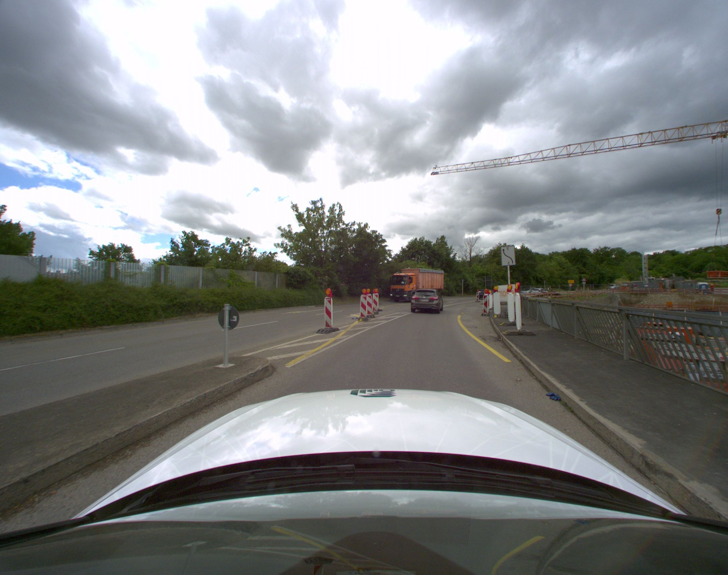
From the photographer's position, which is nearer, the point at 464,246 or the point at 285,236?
the point at 285,236

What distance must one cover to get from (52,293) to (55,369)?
7104mm

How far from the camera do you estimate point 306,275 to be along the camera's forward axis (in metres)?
22.2

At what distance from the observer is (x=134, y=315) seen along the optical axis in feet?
36.3

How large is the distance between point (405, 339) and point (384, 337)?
63cm

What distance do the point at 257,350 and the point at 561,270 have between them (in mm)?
88782

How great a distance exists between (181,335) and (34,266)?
250 inches

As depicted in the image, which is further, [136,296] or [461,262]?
[461,262]

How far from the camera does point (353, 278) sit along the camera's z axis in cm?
3068

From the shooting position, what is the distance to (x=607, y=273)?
78.8 metres

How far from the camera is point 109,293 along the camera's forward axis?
422 inches

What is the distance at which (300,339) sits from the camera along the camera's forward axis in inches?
306

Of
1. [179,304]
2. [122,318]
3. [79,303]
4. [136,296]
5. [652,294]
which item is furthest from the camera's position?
[652,294]

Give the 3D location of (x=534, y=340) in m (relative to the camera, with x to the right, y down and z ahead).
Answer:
(4.16, 1.35, 6.86)

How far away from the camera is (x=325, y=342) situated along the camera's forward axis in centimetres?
721

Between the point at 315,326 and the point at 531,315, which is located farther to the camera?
the point at 531,315

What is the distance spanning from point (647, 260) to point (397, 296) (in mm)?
64701

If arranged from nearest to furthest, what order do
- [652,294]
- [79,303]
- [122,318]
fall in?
[79,303] → [122,318] → [652,294]

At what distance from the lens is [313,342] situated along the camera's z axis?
720 centimetres

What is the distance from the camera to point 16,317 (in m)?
8.18

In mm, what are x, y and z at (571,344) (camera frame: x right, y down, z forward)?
(4588, 1307, 6165)

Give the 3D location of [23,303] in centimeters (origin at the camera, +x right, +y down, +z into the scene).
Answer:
(-1100, 55, 868)

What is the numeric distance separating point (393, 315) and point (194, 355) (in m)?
9.89
